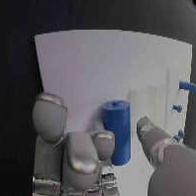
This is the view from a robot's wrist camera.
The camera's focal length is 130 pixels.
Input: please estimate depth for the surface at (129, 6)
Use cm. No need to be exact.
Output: Somewhere near 18 cm.
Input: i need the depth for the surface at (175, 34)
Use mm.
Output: It's roughly 267 mm from the lens.
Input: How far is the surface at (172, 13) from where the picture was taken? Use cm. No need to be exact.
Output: The surface at (172, 13) sits about 25 cm away.
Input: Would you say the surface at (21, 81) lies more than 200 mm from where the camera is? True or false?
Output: False
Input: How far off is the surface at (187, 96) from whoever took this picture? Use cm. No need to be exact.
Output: Approximately 34 cm.
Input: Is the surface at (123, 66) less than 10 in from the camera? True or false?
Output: True
